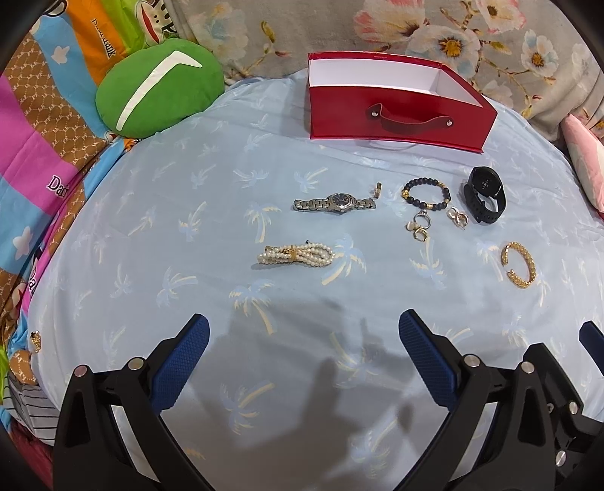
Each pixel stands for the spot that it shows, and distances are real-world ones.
| range point (168, 299) to point (234, 55) | 647 mm |
| nearer item, point (168, 299) vs point (125, 210) | point (168, 299) |
| nearest pick (point (297, 174), point (204, 102)) | point (297, 174) |
| point (200, 216) z-depth | 262 mm |
